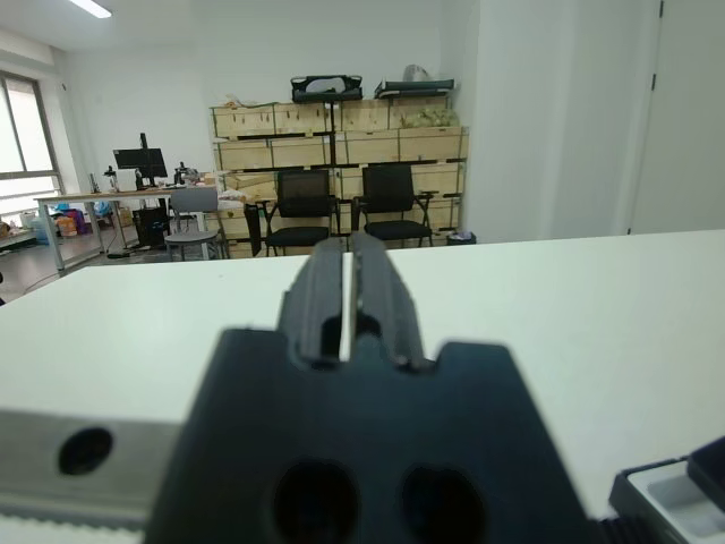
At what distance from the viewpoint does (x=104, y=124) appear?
12.253 ft

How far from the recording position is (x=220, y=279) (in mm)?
602

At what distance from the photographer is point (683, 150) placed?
2016 mm

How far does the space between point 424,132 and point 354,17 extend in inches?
50.07

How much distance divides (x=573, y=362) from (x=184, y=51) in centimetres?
446.6

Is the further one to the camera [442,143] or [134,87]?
[134,87]

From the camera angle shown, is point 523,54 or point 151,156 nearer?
point 523,54

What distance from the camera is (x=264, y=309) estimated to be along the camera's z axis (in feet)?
1.493

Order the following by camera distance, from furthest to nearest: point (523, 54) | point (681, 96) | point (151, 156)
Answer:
1. point (151, 156)
2. point (523, 54)
3. point (681, 96)

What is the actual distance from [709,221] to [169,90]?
4.747 m

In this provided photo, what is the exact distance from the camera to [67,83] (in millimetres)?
3625

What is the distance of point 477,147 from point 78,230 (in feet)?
13.405

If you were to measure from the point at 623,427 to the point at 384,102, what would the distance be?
9.970 feet

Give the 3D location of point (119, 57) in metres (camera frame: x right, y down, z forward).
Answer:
(-2.433, -2.333, 3.529)

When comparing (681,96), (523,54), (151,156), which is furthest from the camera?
(151,156)

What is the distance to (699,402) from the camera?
237 mm

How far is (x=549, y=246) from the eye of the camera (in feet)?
2.268

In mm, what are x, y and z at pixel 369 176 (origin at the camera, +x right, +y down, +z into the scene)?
(204, -835, 2845)

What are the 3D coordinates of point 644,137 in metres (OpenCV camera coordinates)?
(2.122, -0.972, 2.326)

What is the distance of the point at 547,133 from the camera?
2.579 metres

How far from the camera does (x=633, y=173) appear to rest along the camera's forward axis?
8.202 ft

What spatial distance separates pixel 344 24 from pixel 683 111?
267.3 centimetres
